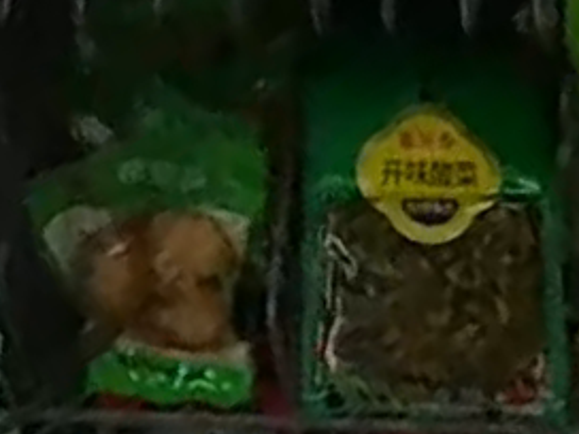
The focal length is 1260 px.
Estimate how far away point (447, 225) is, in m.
0.71
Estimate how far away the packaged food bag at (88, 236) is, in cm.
71.3
